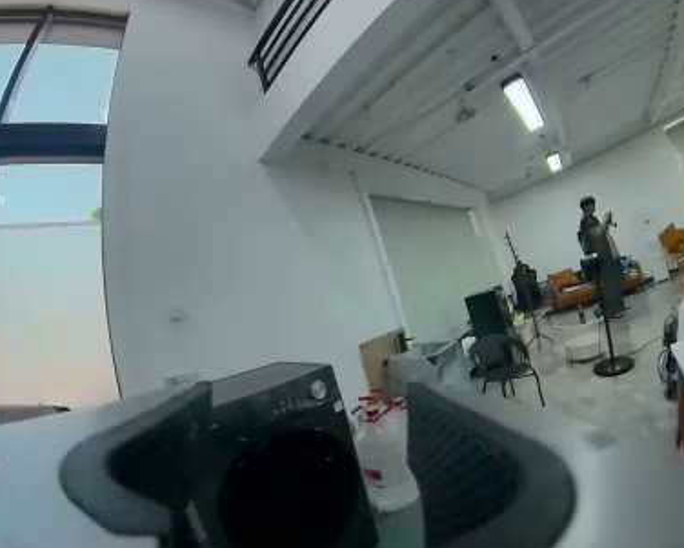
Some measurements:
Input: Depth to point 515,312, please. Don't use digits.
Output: five hundred one centimetres
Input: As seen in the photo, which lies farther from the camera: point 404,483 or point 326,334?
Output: point 326,334
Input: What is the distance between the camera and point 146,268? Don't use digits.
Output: one hundred forty-one centimetres
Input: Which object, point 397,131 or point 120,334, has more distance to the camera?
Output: point 397,131
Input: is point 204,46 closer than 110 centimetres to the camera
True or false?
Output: false
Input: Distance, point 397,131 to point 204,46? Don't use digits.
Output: two hundred twenty-seven centimetres
